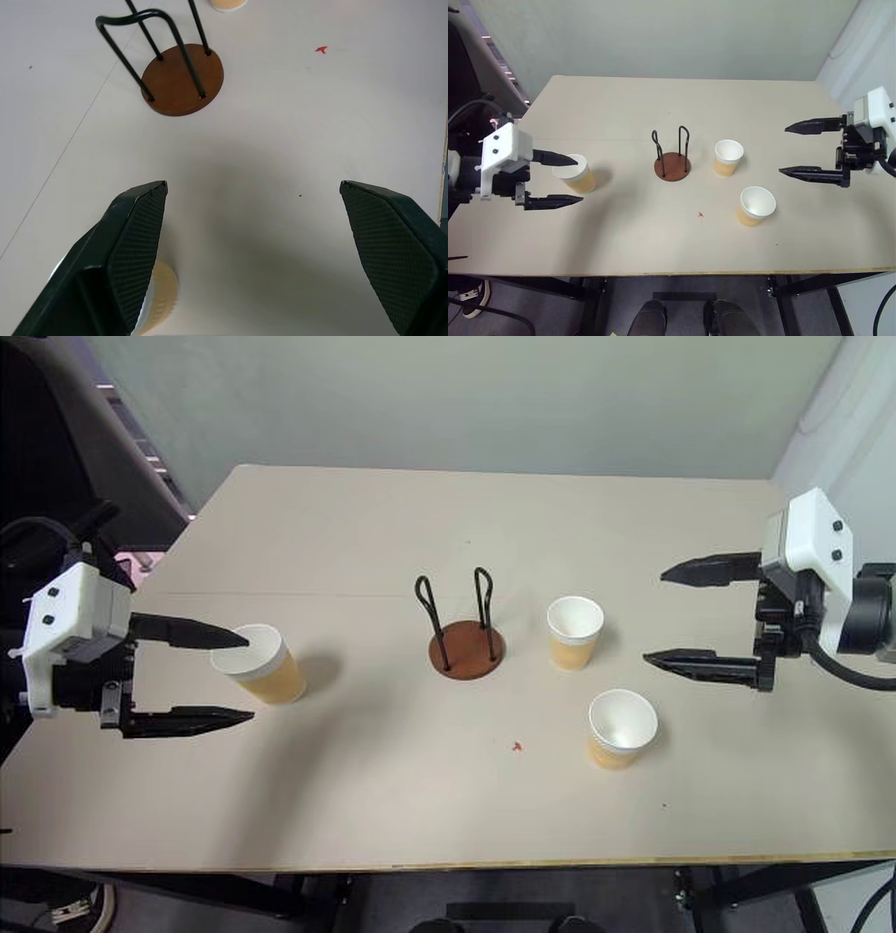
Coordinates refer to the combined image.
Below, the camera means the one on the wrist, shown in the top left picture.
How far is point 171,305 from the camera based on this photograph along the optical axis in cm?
24.9

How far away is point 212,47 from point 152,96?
0.104 meters

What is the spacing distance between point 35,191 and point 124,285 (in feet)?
1.154

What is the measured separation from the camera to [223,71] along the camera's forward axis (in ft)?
1.099

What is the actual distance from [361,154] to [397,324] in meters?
0.224

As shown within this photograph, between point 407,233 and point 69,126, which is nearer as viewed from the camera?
point 407,233

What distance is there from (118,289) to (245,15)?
0.387m

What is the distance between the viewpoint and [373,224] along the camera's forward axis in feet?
0.265

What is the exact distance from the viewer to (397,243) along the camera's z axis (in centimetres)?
6.9

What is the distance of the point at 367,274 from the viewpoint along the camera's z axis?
0.084 m

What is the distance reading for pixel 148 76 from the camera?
0.355 meters

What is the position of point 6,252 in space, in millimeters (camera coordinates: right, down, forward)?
(-258, 99, 322)

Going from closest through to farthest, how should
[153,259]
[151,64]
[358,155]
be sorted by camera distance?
[153,259] < [358,155] < [151,64]

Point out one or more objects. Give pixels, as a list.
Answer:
- cup (161, 301)

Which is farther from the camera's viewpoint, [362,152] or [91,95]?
[91,95]

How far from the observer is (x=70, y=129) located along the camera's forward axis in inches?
14.37

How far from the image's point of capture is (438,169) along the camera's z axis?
0.824 feet

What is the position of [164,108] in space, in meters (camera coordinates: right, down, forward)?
(-0.072, -0.072, 0.330)
